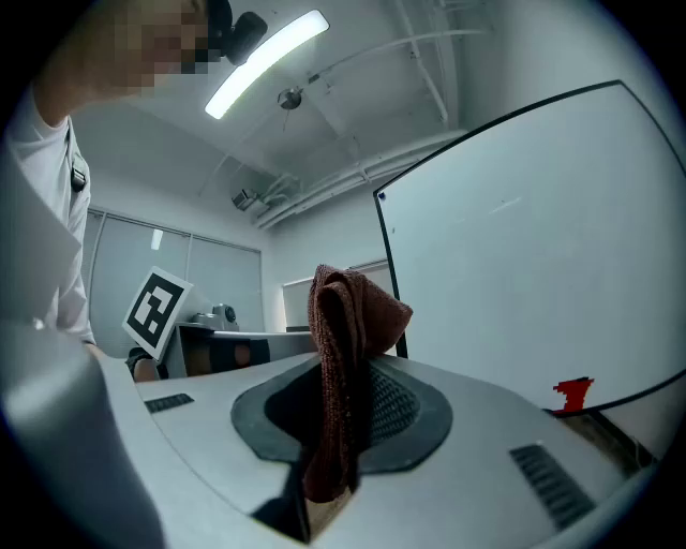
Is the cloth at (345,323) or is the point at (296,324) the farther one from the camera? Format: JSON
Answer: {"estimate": "point at (296,324)"}
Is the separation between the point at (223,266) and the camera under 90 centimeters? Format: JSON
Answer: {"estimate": false}
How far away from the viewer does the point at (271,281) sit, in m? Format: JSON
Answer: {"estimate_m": 2.763}
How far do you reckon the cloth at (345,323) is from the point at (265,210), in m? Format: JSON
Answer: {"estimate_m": 3.122}
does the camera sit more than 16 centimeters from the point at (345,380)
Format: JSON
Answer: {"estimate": false}
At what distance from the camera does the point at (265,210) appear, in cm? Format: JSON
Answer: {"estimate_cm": 262.3}
